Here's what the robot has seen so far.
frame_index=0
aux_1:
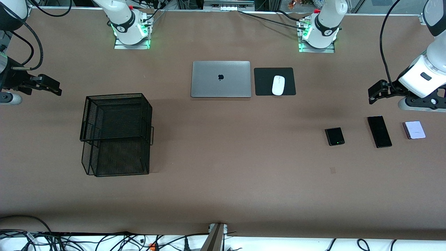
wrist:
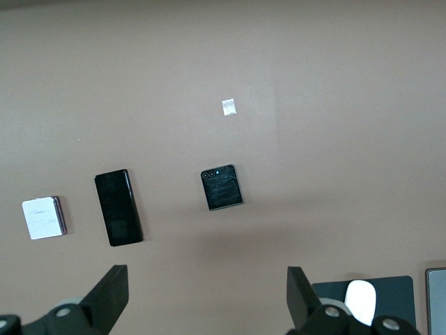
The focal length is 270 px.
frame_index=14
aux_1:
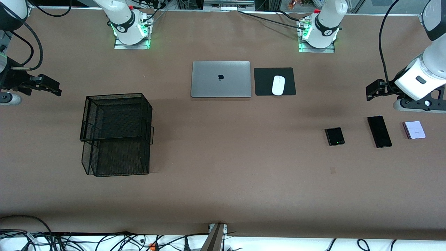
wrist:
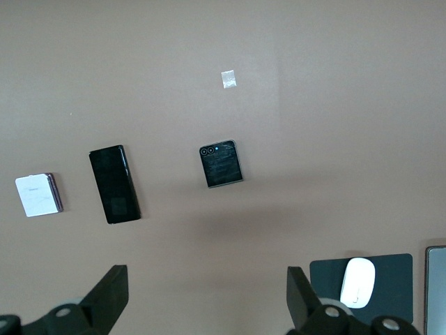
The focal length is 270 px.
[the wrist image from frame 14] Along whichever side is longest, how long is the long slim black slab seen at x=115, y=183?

15.8 cm

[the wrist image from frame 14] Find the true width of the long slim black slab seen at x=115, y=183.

7.4 cm

